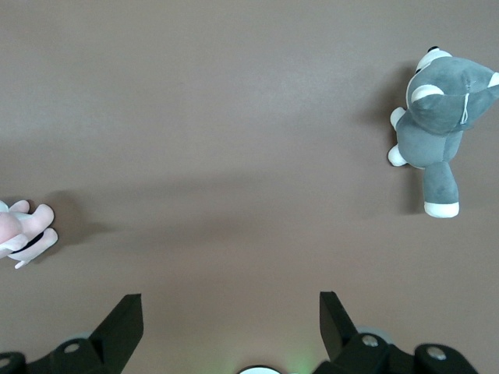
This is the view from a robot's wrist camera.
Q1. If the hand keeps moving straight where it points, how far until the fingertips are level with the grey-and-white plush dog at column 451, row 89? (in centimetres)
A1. 28.2 cm

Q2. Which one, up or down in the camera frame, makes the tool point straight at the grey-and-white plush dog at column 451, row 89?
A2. Up

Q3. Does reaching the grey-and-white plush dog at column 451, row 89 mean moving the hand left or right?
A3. Right

